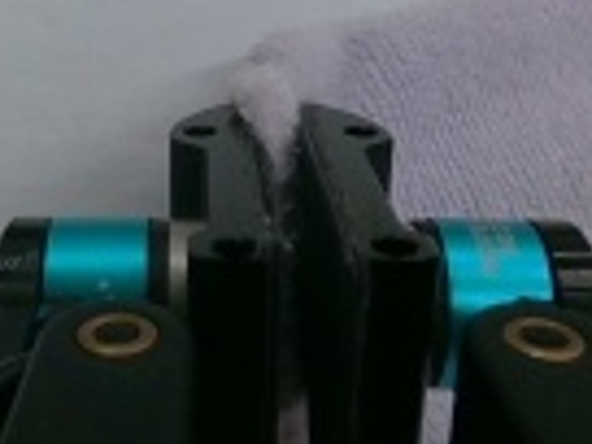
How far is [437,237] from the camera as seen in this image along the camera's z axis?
8.5 cm

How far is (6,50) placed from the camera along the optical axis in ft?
0.385

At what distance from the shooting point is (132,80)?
0.120 meters

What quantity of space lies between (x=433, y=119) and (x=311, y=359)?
0.042 metres

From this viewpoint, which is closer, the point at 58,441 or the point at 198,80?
the point at 58,441

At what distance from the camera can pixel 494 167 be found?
0.117 meters

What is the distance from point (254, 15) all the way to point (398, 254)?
0.060m

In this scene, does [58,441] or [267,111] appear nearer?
[58,441]

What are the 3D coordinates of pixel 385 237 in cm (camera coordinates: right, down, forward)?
(0.7, 0.1, 8.0)

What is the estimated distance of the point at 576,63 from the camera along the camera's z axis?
0.129 m

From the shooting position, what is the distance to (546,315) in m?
0.077

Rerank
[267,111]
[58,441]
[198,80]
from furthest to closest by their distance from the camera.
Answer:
[198,80] → [267,111] → [58,441]

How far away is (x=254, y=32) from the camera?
0.128m

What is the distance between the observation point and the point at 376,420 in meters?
0.081

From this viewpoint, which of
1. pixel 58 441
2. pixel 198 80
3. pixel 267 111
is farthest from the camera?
pixel 198 80

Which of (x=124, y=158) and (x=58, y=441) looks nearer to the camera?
(x=58, y=441)

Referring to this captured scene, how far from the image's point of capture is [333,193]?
0.281 ft

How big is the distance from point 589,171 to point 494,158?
12 mm

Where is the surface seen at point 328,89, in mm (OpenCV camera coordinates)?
(4, -16, 113)

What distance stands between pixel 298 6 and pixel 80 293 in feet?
0.219

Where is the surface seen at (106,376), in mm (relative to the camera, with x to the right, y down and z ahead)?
(-13, 11, 65)

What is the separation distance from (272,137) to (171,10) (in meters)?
0.037

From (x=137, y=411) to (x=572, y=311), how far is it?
0.118 ft
